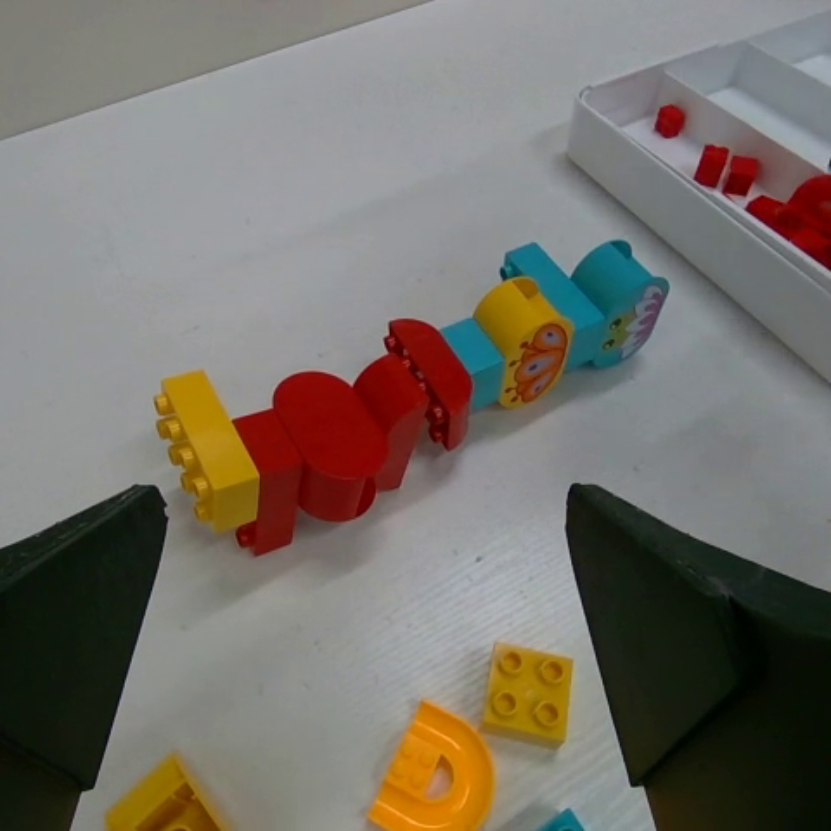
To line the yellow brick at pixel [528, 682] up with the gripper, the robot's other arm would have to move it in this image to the left.
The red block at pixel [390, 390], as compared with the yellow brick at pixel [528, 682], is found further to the left in the image.
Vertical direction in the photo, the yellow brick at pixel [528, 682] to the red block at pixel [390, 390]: up.
